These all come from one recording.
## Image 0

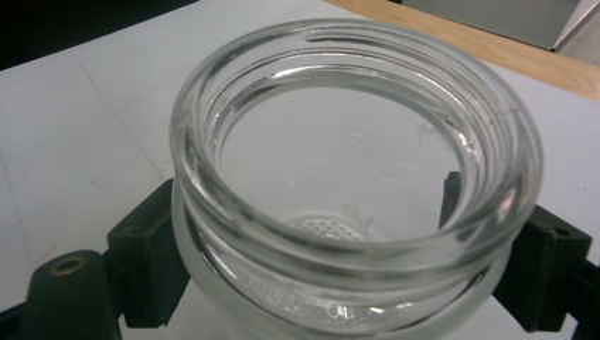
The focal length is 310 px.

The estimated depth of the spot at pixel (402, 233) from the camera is 7 inches.
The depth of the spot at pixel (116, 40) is 15 inches.
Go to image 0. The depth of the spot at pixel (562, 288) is 3 inches.
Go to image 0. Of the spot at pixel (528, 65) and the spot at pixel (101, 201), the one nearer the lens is the spot at pixel (101, 201).
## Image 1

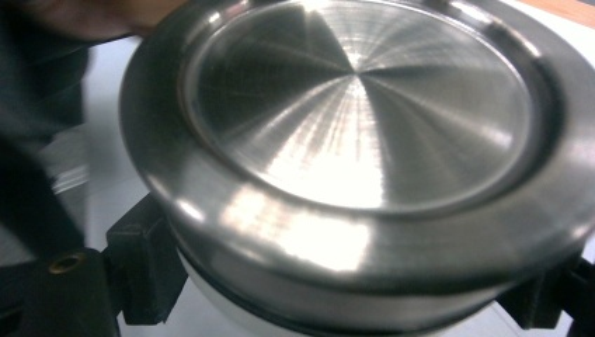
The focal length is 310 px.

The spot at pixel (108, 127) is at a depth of 11 inches.
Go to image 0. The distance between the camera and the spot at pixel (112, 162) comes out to 10 inches.
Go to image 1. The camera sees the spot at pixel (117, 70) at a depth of 13 inches.
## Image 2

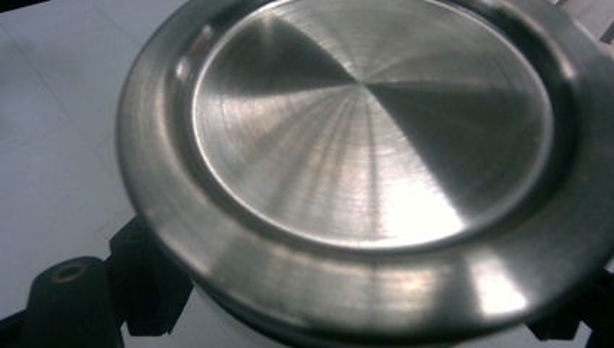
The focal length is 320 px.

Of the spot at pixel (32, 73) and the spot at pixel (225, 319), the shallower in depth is the spot at pixel (225, 319).
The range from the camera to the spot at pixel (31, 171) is 9 inches.
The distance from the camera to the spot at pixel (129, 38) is 13 inches.
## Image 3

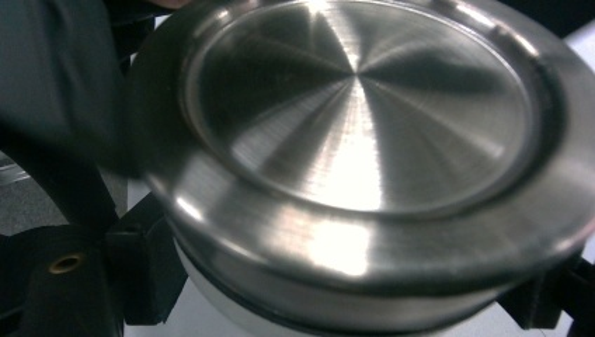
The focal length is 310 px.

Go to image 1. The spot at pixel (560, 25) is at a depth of 13 inches.
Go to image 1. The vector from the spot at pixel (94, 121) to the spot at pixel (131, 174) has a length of 3 inches.
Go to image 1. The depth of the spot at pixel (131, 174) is 10 inches.
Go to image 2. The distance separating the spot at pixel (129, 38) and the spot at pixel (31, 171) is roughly 7 inches.
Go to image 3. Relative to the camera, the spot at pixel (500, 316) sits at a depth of 6 inches.
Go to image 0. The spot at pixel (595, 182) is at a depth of 8 inches.
